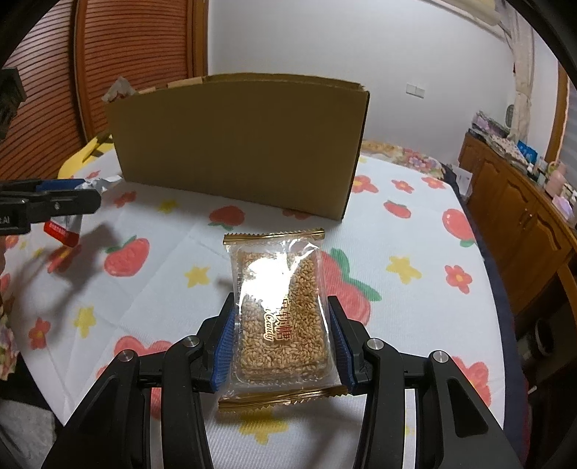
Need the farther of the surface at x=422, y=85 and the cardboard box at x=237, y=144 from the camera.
The surface at x=422, y=85

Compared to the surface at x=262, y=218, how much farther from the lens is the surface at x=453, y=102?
About 113 centimeters

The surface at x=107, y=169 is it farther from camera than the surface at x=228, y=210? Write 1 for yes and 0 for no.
1

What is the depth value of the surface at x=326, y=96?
About 14 centimeters

